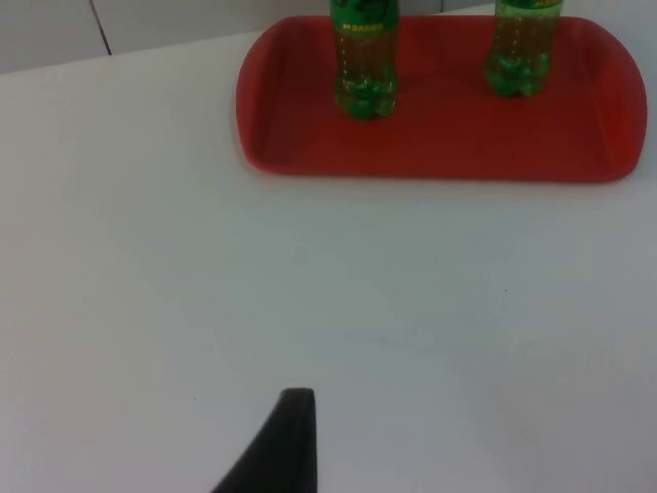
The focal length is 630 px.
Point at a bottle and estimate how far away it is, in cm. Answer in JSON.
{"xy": [365, 25], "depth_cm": 53.7}
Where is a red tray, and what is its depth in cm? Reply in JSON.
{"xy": [578, 133], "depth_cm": 59.5}
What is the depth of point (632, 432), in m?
0.41
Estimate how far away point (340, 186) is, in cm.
56.8
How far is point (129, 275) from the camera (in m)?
0.51
